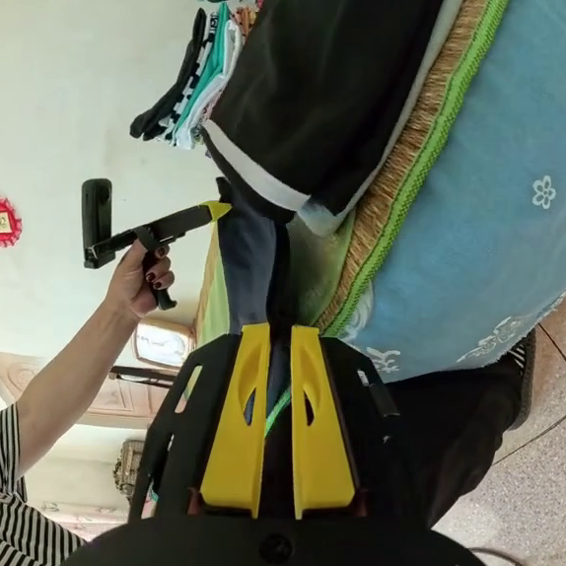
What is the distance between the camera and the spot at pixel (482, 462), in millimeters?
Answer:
252 millimeters
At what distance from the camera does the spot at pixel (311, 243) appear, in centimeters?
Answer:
27.5 centimeters
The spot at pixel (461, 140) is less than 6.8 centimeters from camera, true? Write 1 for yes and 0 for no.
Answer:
0
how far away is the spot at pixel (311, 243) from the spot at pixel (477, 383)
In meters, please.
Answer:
0.305 meters
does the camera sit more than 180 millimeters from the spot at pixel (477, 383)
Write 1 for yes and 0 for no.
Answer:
1
